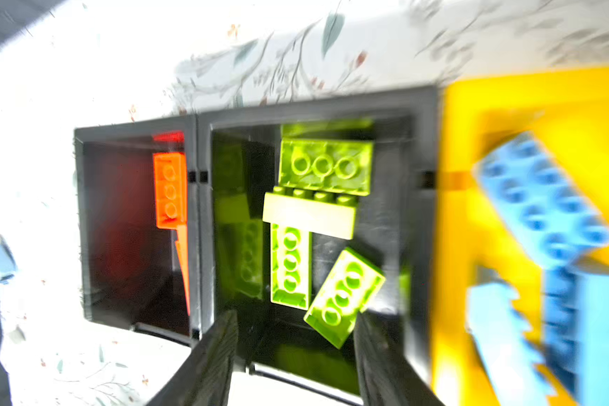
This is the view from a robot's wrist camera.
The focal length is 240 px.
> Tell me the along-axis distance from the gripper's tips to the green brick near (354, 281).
Approximately 0.063 meters.
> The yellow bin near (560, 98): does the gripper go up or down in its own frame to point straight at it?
It's up in the gripper's frame.
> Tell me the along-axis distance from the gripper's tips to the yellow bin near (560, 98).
Approximately 0.021 meters.
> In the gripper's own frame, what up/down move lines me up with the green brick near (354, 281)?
Shift 0.043 meters down.
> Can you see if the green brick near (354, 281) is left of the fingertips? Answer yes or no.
No.
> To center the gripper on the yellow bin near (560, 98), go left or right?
Going by the photo, right.
